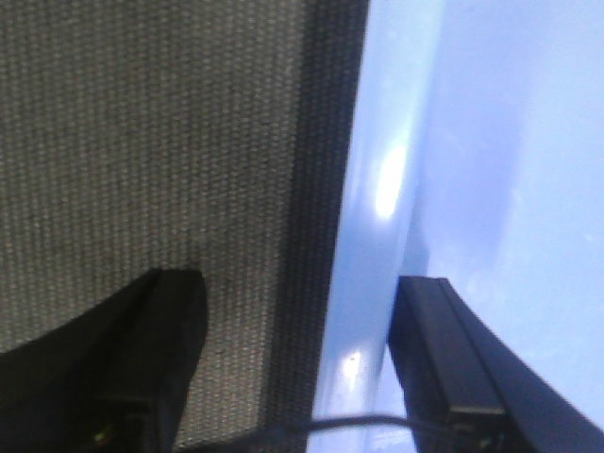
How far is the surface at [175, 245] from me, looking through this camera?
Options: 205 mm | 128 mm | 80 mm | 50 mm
128 mm
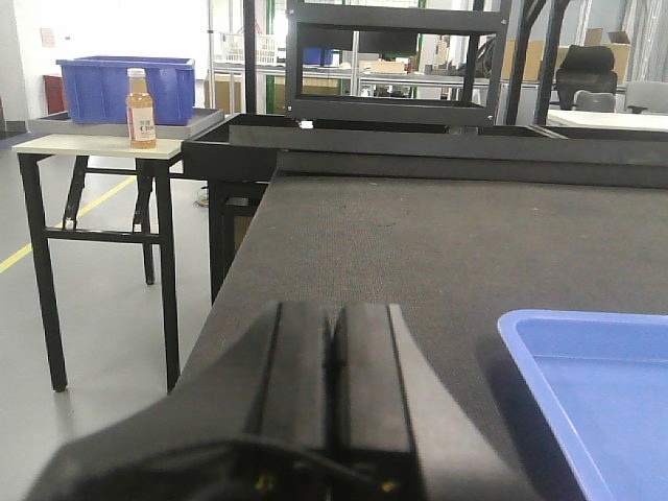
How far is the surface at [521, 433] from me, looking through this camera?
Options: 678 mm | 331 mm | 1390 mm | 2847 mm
331 mm
